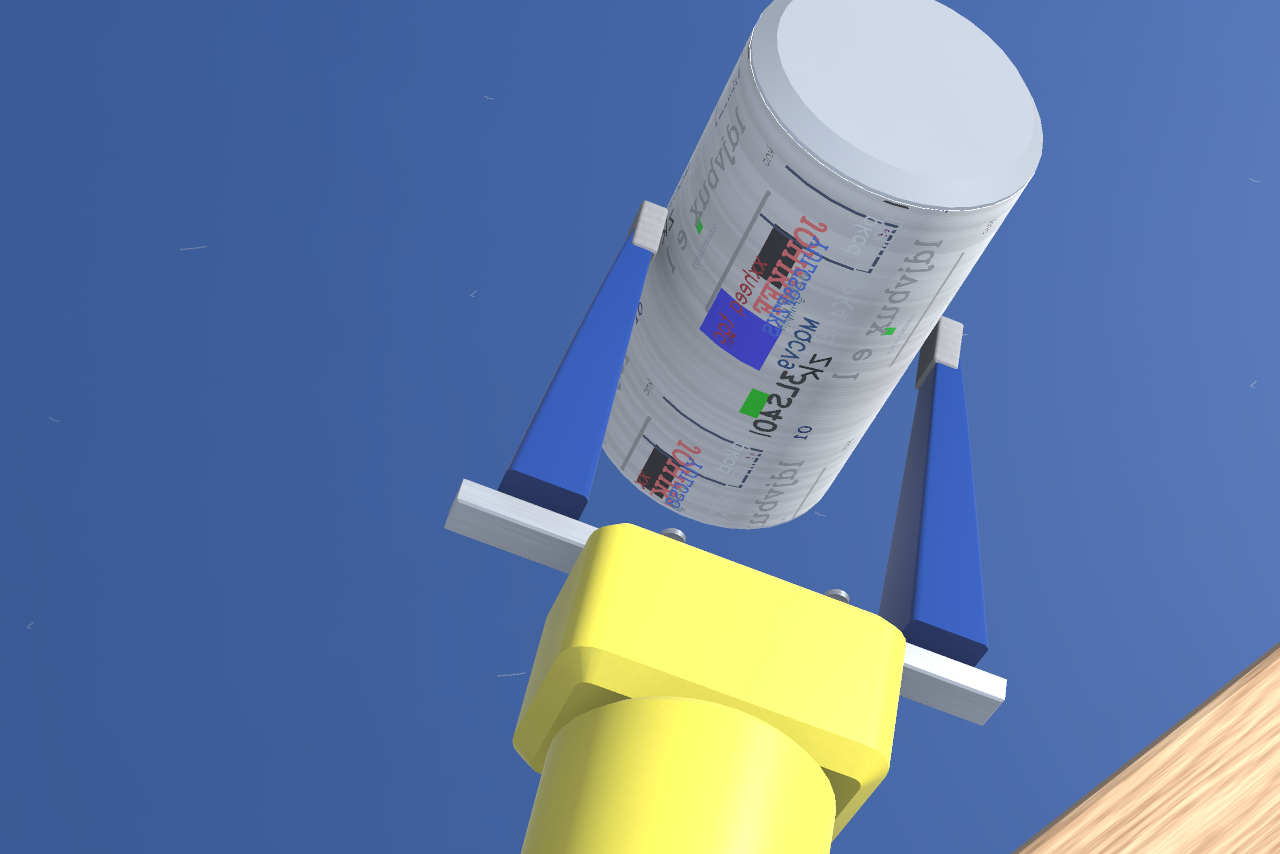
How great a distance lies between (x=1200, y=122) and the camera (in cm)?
141.9

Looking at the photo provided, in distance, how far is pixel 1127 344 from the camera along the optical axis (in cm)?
139.3

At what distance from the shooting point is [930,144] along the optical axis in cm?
44.8

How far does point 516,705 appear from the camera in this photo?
1372 mm

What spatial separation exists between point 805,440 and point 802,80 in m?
0.09

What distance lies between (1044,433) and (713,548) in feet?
0.72

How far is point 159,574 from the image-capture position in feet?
4.60

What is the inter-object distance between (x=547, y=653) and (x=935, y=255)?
0.387 ft

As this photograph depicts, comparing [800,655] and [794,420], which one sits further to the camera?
[794,420]

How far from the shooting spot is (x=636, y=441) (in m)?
0.52

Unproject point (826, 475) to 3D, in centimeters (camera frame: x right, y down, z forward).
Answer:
(4.4, 1.1, 52.3)

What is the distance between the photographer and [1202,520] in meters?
1.37

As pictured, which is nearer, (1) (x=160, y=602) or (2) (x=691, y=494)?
(2) (x=691, y=494)

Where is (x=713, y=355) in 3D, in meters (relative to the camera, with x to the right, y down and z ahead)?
(0.016, -0.016, 0.487)

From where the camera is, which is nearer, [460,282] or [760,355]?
[760,355]

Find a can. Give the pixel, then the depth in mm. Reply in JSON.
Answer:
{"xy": [814, 250], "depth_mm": 456}

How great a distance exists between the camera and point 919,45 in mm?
467

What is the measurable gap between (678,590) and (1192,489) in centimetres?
102.0
